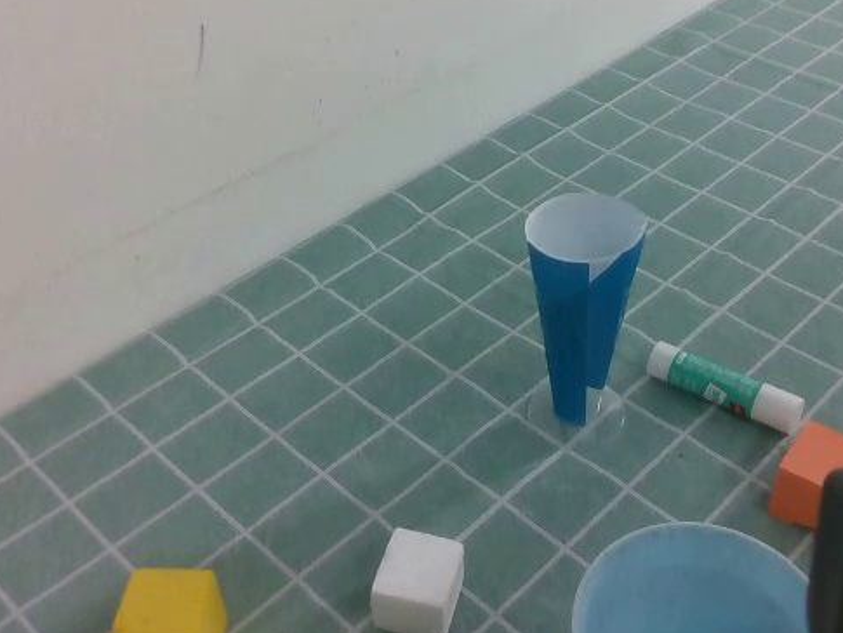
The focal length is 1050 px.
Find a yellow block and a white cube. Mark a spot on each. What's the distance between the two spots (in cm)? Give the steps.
Yellow block: at (171, 621), depth ≈ 44.1 cm
White cube: at (418, 579), depth ≈ 45.9 cm
Difference across the image ≈ 10.1 cm
Depth difference = 45.9 - 44.1 = 1.8 cm
Total distance = √(difference across the image² + depth difference²) = √(10.1² + 1.8²) = 10.3 cm
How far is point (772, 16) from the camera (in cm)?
98.5
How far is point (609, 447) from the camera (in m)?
0.559
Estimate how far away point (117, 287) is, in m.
0.620
